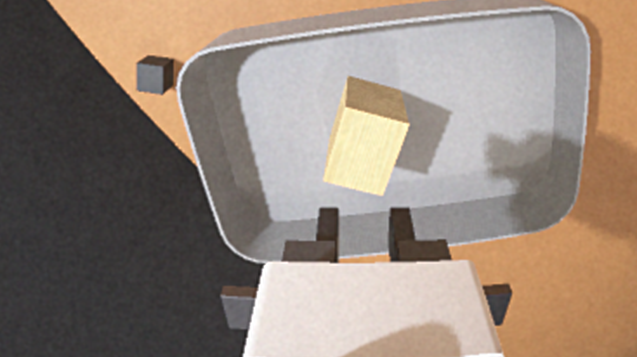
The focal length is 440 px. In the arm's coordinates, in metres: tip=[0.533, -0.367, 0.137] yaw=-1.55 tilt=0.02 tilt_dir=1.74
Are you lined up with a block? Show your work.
Block: at (365, 136)
Going straight down, the gripper lands at: (362, 117)
Gap right in the picture ≈ 0.002 m
Gap up in the picture ≈ -0.014 m
Picture right, in the arm's axes = (cos(yaw), sin(yaw)) = (cos(-1.55), sin(-1.55)) = (0.021, -1.000)
Picture up, in the arm's axes = (-sin(yaw), cos(yaw)) = (1.000, 0.021)
Move = gap right × picture right + gap up × picture up = 0.002 × (0.021, -1.000) + (-0.014) × (1.000, 0.021) = (-0.014, -0.002) m
New position = tip + move = (0.533, -0.367) + (-0.014, -0.002) = (0.519, -0.369) m
Length of the move = √((-0.014)² + (-0.002)²) = 0.014 m
Lined up (within 0.02 m)? 0.014 < 0.02, so yes
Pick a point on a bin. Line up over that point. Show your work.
Bin: at (457, 146)
Going straight down, the gripper lands at: (362, 117)
Gap right in the picture ≈ 0.086 m
Gap up in the picture ≈ -0.058 m
Picture right, in the arm's axes = (cos(yaw), sin(yaw)) = (cos(-1.55), sin(-1.55)) = (0.021, -1.000)
Picture up, in the arm's axes = (-sin(yaw), cos(yaw)) = (1.000, 0.021)
Move = gap right × picture right + gap up × picture up = 0.086 × (0.021, -1.000) + (-0.058) × (1.000, 0.021) = (-0.056, -0.087) m
New position = tip + move = (0.533, -0.367) + (-0.056, -0.087) = (0.477, -0.454) m
Length of the move = √((-0.056)² + (-0.087)²) = 0.103 m
Already lined up (within 0.02 m)? 0.103 ≥ 0.02, so no
